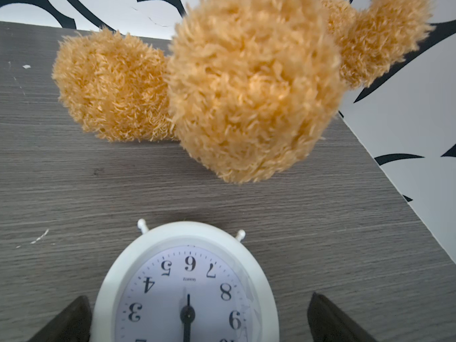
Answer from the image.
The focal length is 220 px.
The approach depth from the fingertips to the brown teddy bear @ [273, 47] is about 14 millimetres.
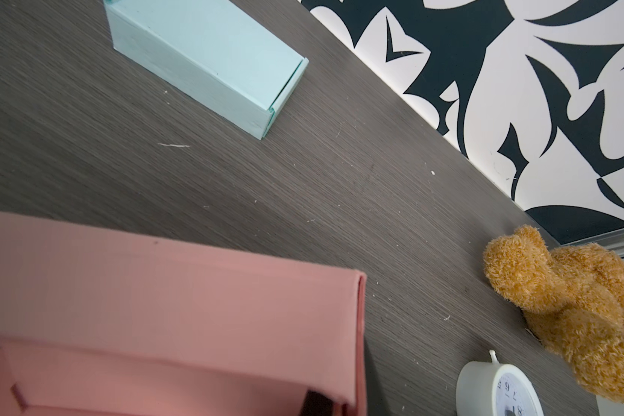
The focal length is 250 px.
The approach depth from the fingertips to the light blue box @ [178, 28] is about 211 millimetres.
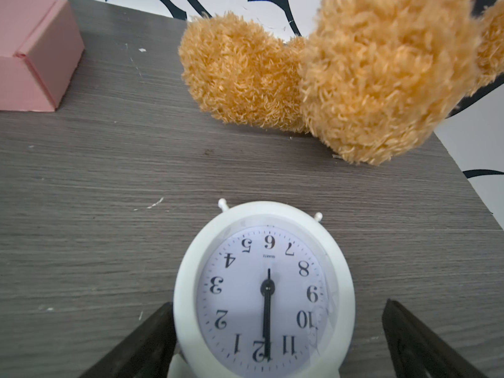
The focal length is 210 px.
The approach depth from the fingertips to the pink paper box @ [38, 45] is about 134 millimetres.
